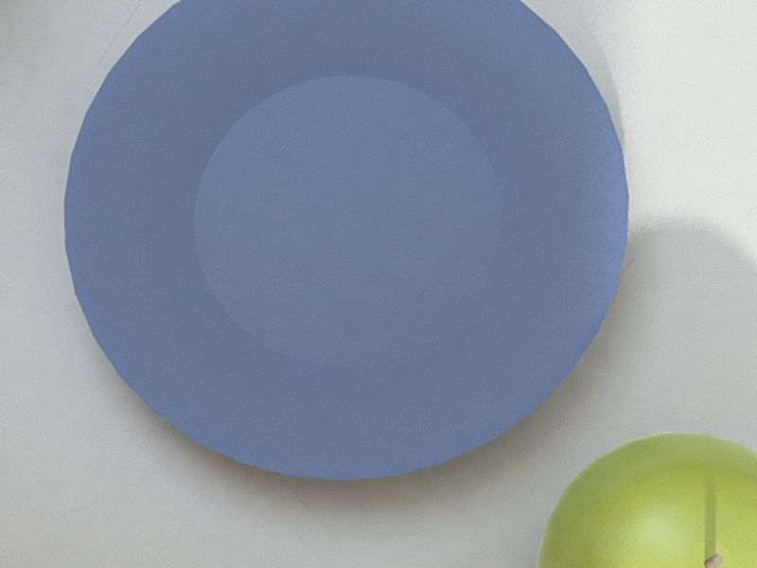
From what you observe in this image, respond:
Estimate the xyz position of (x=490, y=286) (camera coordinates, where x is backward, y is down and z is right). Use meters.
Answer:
(-0.442, 0.001, 0.033)

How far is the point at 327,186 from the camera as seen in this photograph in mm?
454

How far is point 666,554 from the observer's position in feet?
1.168

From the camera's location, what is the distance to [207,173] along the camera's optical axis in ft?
1.495

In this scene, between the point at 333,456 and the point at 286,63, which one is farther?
the point at 286,63

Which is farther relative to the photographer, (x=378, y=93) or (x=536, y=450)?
(x=378, y=93)

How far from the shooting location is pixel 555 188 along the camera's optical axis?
1.455 ft

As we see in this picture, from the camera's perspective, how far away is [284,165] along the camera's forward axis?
45.6 centimetres

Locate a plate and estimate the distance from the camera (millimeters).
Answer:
(345, 225), 450 millimeters

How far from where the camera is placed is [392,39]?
46.1cm

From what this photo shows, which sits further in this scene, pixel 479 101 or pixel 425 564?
pixel 479 101

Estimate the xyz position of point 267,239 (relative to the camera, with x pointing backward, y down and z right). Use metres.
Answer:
(-0.449, -0.013, -0.033)

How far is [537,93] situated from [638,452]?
0.404ft

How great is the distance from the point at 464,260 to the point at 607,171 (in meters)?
0.049

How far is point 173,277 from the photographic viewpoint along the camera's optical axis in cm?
44.2

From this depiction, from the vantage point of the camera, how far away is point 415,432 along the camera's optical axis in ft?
1.376

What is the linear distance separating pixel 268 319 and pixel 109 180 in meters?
0.062

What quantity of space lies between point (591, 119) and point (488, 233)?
0.044 meters
